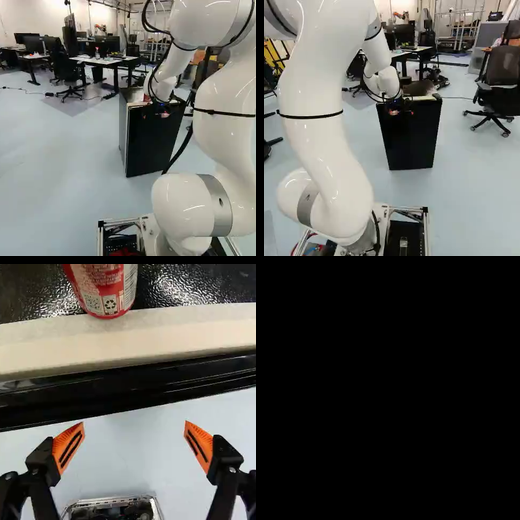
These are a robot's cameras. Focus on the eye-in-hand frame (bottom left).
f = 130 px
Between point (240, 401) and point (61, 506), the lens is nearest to point (61, 506).
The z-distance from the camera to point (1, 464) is 83.8 centimetres.
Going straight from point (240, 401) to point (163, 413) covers 61.8 centimetres.
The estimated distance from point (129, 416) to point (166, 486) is 54.6 centimetres.
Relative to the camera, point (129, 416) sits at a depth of 89.7 centimetres.
